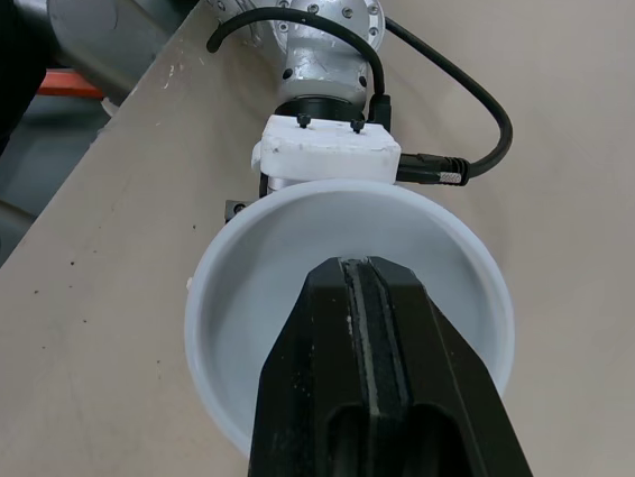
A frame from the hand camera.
the spot at pixel <439, 125> z distance from camera: 25.8 cm.
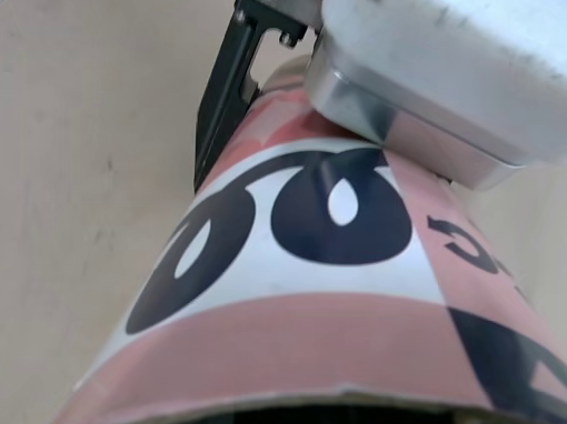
the spot at pixel <420, 61> z distance from camera: 6.0 cm.
